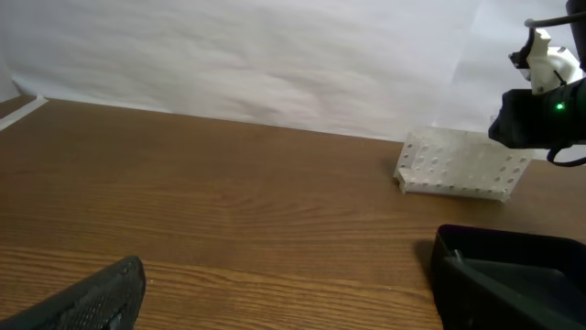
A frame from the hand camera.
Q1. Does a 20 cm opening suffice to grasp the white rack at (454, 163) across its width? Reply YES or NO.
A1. YES

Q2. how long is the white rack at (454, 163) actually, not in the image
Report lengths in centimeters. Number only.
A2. 18.8

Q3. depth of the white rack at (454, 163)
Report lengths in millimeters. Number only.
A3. 451

